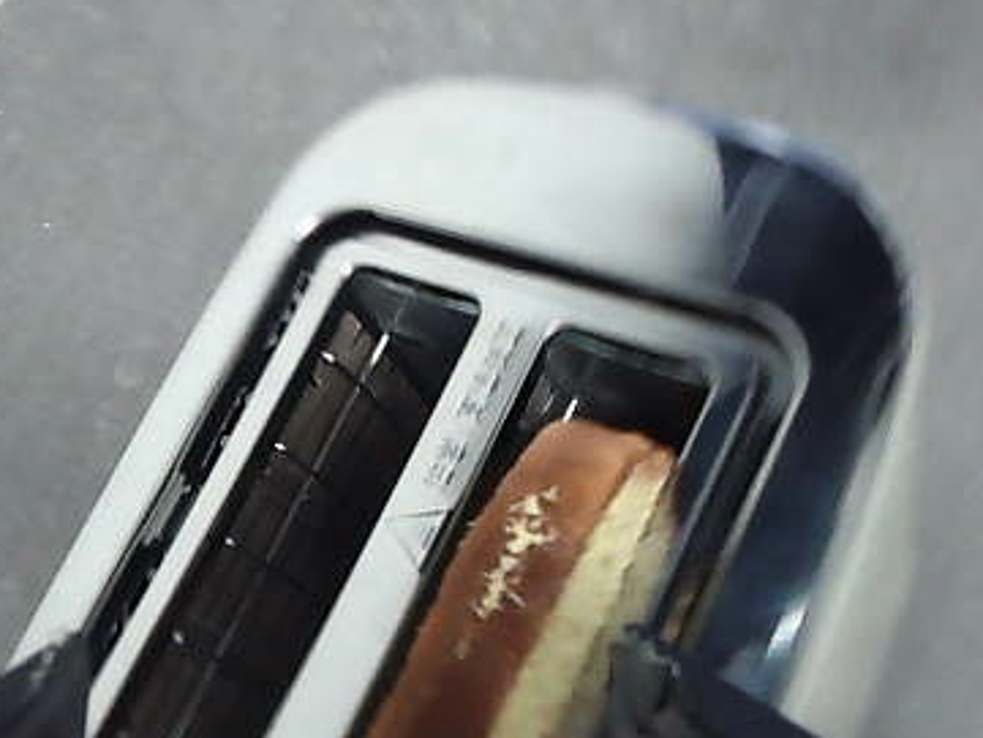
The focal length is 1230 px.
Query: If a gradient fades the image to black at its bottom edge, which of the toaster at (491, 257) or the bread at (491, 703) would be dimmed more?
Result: The bread
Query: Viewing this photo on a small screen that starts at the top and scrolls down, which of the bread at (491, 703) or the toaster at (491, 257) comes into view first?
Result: The toaster
